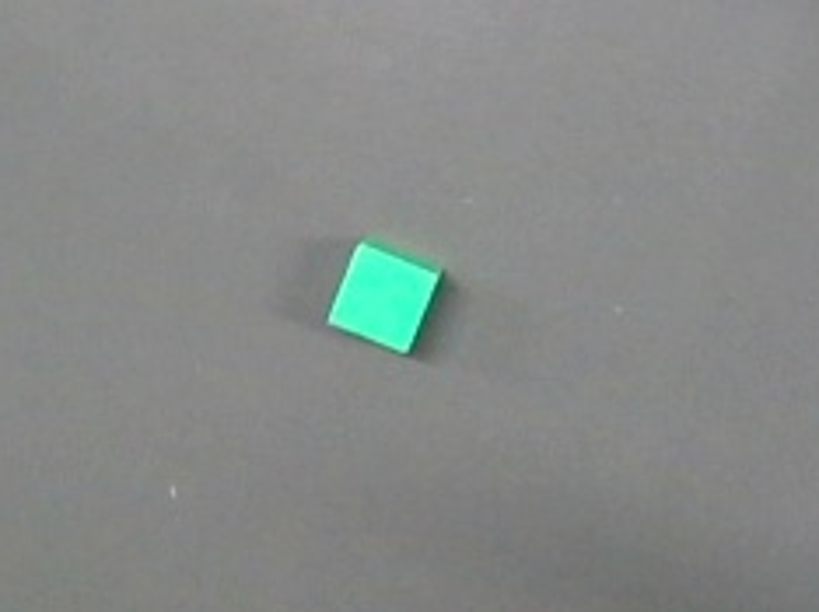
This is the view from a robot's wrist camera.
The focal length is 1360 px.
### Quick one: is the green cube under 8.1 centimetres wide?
Yes.

